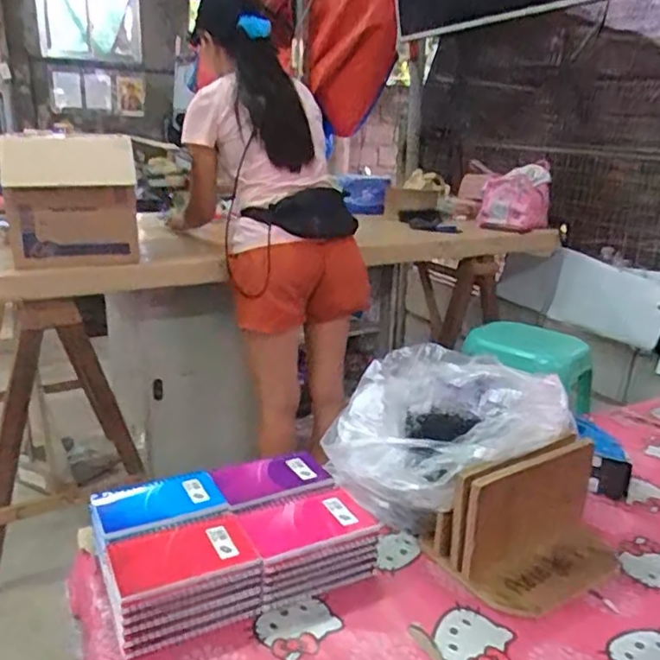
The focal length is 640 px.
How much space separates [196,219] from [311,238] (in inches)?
17.70

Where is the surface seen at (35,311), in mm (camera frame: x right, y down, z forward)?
(-725, -46, 1568)

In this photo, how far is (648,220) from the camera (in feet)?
7.707

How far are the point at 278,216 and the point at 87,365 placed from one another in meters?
0.651

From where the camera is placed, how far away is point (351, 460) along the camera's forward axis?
2.401 feet

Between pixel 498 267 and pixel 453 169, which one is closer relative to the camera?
pixel 498 267

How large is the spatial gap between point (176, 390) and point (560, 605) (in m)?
1.717

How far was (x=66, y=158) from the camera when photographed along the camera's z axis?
1.409 metres

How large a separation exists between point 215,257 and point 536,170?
3.993ft

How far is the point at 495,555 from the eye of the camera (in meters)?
0.656

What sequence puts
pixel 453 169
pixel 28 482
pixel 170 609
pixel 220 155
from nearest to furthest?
pixel 170 609, pixel 220 155, pixel 28 482, pixel 453 169

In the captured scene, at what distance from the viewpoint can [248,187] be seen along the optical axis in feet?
5.041

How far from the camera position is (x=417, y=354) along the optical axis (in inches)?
35.18

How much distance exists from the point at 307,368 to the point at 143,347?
622mm

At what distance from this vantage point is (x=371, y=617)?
63.3cm

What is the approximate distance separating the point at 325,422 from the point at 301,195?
2.110 feet

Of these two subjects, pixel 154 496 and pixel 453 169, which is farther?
pixel 453 169

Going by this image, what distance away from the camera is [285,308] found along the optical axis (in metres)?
1.550

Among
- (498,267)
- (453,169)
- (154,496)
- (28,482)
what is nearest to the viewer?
(154,496)

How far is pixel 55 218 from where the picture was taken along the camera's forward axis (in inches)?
55.48

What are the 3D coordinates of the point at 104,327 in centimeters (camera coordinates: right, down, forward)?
(-76.4, -0.7, 215.3)

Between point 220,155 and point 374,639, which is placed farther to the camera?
point 220,155

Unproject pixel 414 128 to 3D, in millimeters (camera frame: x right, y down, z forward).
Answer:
(369, -884, 2790)
